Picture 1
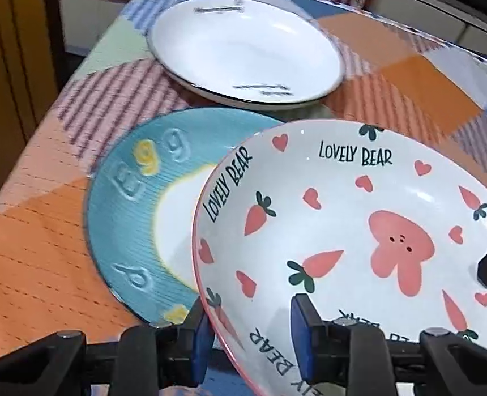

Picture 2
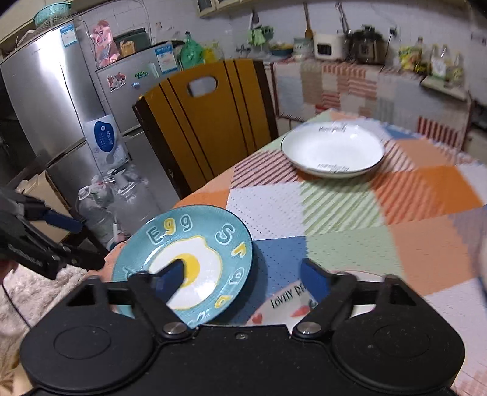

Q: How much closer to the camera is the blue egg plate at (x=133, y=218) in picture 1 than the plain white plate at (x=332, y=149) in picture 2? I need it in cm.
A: 14
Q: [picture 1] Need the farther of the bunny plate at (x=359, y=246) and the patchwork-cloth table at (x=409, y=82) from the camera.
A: patchwork-cloth table
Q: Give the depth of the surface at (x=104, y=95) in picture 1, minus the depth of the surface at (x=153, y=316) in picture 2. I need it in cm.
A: 30
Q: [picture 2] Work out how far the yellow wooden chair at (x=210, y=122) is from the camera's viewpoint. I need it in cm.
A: 61
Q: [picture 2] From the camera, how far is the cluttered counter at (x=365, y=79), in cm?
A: 96
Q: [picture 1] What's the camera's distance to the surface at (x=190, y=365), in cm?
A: 10
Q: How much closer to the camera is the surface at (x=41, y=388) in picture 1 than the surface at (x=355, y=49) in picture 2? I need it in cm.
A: 98
